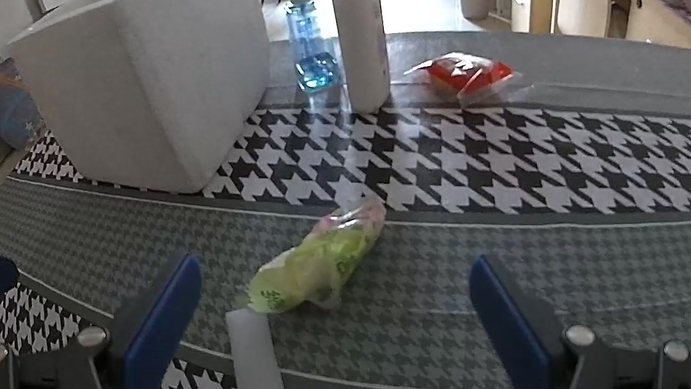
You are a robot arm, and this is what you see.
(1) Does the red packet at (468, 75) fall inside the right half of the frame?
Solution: yes
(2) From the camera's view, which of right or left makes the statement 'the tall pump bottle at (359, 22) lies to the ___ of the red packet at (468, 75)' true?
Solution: left
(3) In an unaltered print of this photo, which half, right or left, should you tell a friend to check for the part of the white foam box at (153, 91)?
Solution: left
